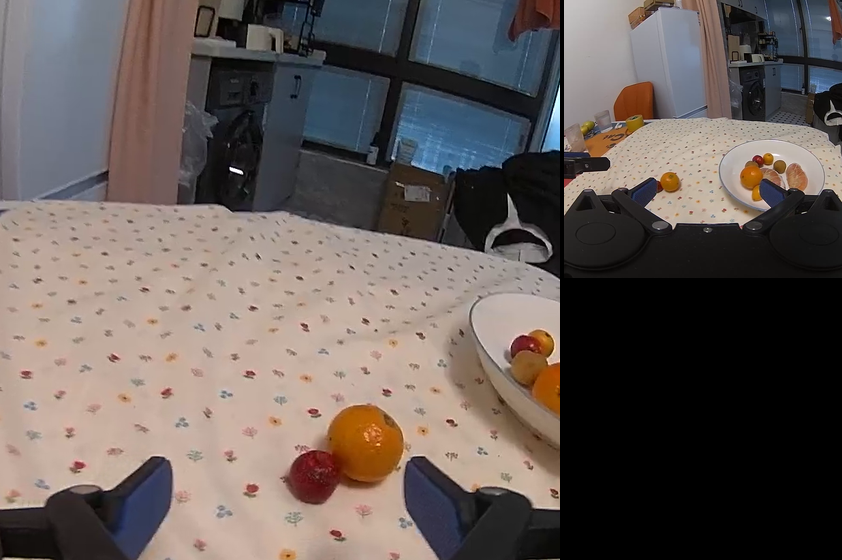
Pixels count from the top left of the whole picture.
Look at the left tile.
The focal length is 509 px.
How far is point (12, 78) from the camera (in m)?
0.731
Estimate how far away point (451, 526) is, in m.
0.104
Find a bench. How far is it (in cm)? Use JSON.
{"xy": [132, 327], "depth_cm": 32.6}
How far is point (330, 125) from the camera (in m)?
2.718
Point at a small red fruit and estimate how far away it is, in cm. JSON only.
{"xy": [312, 476], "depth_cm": 23.0}
